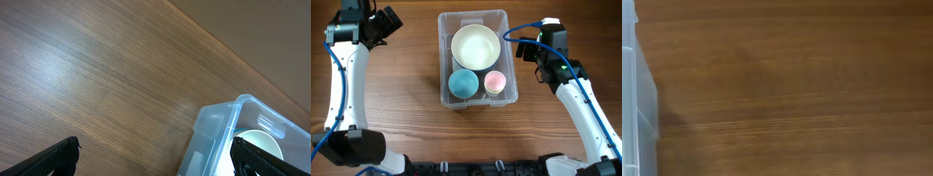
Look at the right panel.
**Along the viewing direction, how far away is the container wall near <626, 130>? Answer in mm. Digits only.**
193

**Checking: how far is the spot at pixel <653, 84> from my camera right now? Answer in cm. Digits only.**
33.3

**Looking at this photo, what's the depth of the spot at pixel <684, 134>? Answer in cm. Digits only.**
32.9

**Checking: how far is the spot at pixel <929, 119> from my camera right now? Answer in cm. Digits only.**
35.3

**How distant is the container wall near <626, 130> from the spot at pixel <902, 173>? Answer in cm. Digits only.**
25.6

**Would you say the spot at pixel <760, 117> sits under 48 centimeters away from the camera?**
Yes

